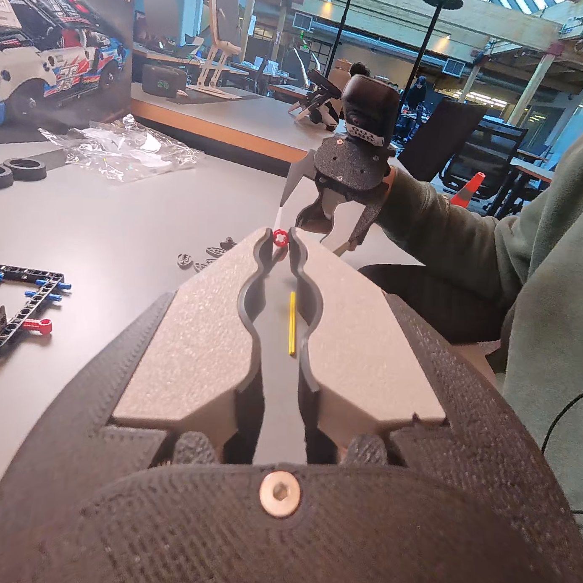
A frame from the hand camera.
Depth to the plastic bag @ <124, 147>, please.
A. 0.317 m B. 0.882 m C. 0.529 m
C. 0.529 m
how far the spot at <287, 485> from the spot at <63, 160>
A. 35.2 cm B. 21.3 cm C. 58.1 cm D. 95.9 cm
C. 58.1 cm
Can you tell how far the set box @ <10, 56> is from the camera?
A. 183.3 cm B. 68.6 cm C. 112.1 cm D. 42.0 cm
D. 42.0 cm
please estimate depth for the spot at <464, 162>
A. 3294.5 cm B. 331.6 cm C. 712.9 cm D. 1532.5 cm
B. 331.6 cm
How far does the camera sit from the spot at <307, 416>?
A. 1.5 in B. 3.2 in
B. 3.2 in
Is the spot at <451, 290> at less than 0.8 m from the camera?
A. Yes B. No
A. Yes
